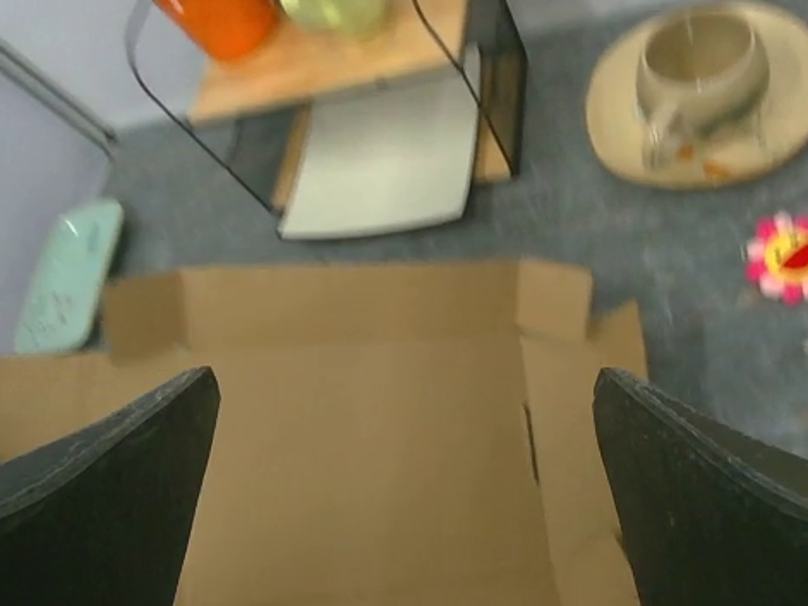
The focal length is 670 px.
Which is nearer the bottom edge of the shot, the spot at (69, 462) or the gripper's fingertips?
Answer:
the spot at (69, 462)
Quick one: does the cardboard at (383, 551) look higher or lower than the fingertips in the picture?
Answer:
lower
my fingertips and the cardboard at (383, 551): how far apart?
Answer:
319 millimeters
